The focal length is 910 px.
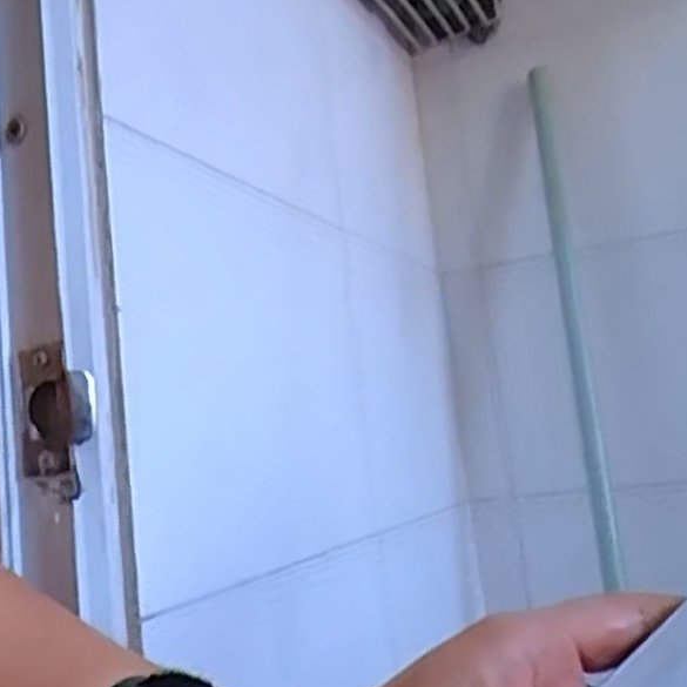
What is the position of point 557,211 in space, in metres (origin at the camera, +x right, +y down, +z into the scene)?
(0.228, -0.141, 0.975)

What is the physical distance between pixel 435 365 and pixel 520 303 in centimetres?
14.3

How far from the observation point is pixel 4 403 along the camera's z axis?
44.0 cm

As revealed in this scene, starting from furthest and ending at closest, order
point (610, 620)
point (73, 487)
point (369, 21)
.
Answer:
point (369, 21) → point (73, 487) → point (610, 620)

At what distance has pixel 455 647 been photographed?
0.847 feet

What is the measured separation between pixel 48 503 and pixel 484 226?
698 mm

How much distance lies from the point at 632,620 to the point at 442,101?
2.763ft

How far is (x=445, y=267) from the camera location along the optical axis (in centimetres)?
100.6

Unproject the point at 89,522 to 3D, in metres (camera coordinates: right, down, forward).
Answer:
(-0.120, 0.084, 0.431)

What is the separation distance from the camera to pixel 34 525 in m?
0.431

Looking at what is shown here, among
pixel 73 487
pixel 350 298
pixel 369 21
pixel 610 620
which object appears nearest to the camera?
pixel 610 620

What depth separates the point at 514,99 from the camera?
988 millimetres

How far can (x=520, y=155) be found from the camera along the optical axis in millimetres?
992

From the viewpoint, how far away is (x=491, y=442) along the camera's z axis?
0.990 meters

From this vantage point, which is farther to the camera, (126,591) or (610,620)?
(126,591)

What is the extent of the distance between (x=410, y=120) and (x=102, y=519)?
0.701 metres

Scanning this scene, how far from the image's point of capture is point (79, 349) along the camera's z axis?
438 millimetres

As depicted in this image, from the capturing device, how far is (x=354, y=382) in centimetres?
78.1

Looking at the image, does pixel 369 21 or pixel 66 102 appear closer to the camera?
pixel 66 102

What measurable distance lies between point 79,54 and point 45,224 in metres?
0.092

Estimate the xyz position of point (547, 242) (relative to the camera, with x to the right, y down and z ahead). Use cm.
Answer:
(21.5, -10.7, 96.2)

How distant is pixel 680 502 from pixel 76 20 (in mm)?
722

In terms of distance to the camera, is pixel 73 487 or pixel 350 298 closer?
pixel 73 487
